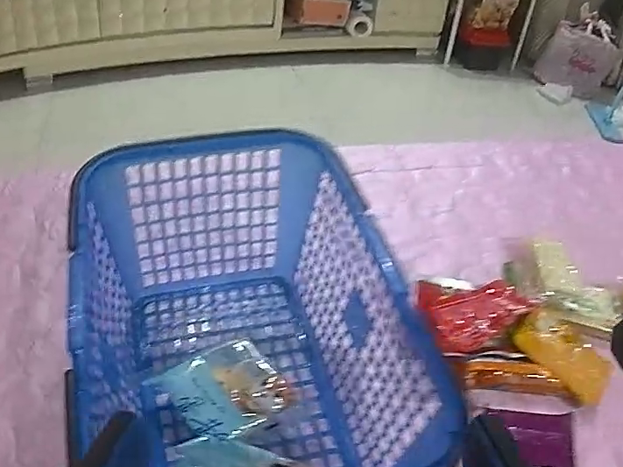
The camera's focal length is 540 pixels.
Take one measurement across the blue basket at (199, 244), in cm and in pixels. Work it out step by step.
True size ≈ 17.8 cm
Opposite edges: (73, 367), (409, 299)
Size in pixels = √((409 − 73)² + (367 − 299)²) = 343 px
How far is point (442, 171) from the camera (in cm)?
58.6
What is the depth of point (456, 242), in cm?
50.9
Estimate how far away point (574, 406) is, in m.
0.39
